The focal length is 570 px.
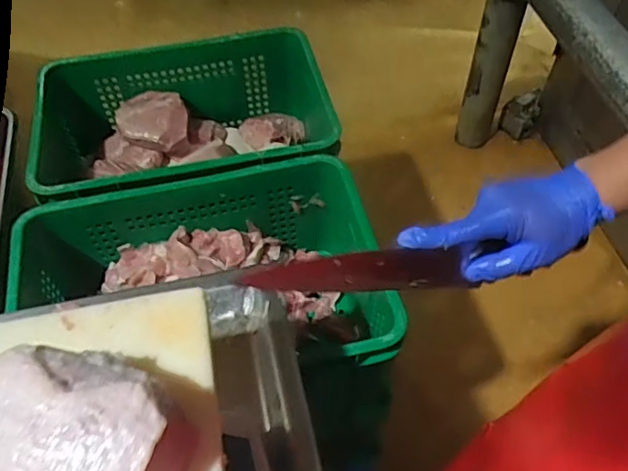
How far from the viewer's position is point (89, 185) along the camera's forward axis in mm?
907

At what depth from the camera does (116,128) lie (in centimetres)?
115.4

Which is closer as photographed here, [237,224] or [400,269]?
[400,269]

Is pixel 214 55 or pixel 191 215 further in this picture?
pixel 214 55

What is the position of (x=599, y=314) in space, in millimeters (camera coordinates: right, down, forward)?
(826, 228, 1640)

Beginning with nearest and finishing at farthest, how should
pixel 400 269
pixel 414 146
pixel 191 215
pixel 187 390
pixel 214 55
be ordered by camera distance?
pixel 187 390, pixel 400 269, pixel 191 215, pixel 214 55, pixel 414 146

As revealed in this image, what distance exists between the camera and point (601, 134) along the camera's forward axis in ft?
5.50

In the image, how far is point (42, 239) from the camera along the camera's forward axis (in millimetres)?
889

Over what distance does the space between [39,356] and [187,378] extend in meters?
0.10

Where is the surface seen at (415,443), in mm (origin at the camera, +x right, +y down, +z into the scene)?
(225, 461, 1256)

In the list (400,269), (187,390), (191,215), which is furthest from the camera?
(191,215)

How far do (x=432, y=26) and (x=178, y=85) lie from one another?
5.274ft

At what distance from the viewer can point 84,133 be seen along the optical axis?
1185mm

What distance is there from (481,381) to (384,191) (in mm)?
664

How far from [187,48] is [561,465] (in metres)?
1.05

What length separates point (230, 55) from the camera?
1.16 m

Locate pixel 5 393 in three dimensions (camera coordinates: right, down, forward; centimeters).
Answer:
(-18.8, 9.6, 34.4)

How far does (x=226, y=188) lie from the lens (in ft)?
3.02

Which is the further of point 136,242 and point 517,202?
point 136,242

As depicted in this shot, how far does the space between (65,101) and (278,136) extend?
432 mm

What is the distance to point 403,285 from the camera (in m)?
0.46

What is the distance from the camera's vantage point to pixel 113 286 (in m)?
0.93

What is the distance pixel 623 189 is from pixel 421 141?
158.2 cm
